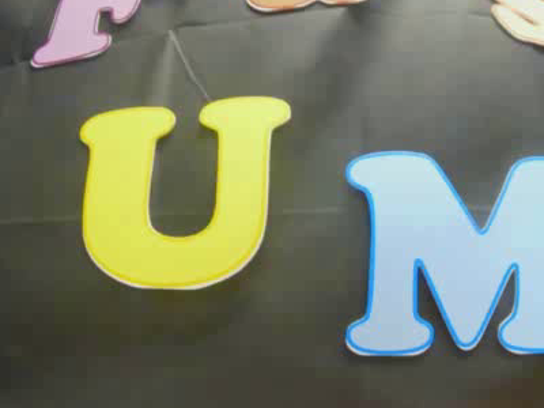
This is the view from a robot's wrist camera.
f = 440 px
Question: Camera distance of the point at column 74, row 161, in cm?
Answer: ~50.2 cm

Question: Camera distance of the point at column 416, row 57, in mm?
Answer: ~461 mm

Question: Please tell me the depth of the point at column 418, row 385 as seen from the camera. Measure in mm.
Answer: ~419 mm

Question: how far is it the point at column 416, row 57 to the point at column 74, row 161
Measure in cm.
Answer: ~42.8 cm

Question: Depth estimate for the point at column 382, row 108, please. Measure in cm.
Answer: ~47.0 cm

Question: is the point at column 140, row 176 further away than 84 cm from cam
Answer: no

